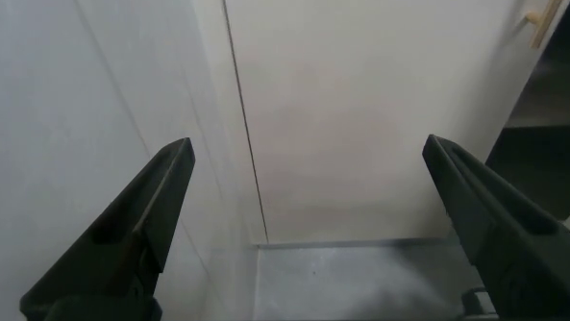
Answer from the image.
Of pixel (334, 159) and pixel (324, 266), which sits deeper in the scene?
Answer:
pixel (324, 266)
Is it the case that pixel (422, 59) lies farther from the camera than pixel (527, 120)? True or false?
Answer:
false
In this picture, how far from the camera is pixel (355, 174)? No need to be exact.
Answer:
52 cm
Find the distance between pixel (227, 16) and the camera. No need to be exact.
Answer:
35 cm
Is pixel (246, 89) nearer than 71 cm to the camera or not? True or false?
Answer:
true
